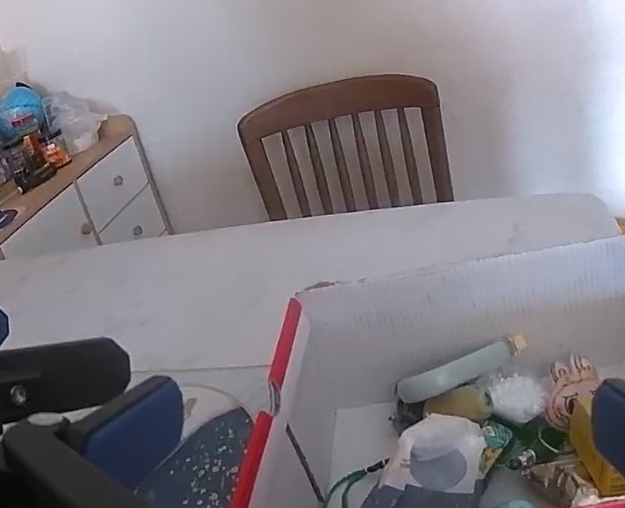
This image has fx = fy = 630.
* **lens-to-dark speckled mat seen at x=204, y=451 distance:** 490 mm
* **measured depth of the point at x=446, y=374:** 392 mm
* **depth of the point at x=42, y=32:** 1491 mm
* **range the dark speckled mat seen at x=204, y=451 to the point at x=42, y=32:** 1390 mm
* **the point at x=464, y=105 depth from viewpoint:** 1367 mm
